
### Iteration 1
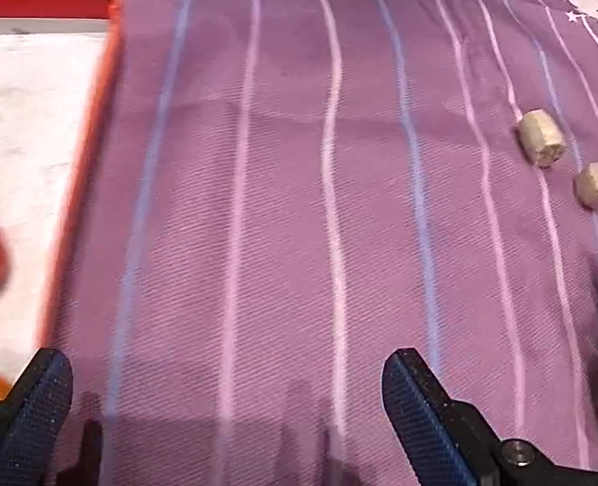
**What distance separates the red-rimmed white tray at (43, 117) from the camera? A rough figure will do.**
about 210 mm


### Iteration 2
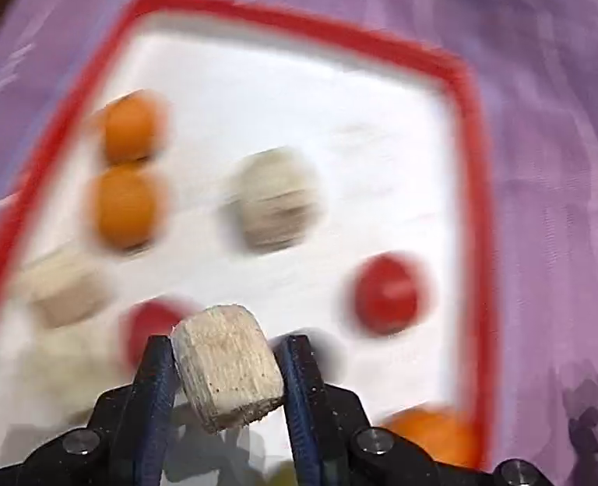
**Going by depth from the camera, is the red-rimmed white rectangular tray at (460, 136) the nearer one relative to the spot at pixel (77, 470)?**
no

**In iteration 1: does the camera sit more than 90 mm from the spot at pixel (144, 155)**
yes

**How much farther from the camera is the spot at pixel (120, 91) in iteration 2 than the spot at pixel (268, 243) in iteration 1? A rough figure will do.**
37 mm

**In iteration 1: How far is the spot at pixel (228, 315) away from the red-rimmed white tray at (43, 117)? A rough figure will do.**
about 138 mm

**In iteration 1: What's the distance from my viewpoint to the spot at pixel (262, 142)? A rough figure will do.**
about 224 mm

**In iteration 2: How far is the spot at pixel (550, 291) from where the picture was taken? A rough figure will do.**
about 234 mm

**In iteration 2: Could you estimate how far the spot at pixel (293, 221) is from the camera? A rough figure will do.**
about 198 mm

